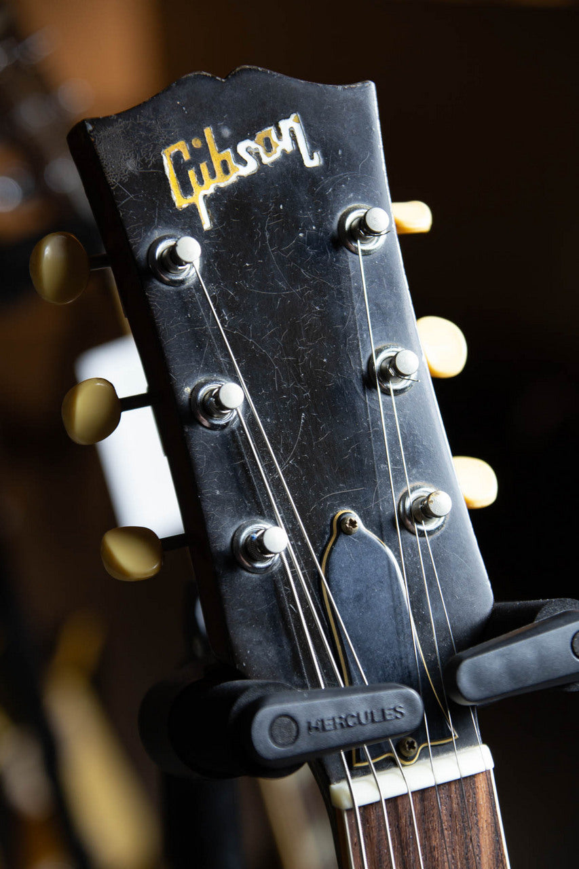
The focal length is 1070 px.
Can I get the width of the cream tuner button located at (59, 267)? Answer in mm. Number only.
15

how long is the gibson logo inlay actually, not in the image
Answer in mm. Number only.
39

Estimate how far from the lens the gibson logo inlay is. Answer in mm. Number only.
283

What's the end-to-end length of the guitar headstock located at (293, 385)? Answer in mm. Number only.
190

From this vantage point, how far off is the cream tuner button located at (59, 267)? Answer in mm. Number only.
277

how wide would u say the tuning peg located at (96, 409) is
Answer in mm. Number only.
16

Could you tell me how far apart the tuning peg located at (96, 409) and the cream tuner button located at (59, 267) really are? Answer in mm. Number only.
38

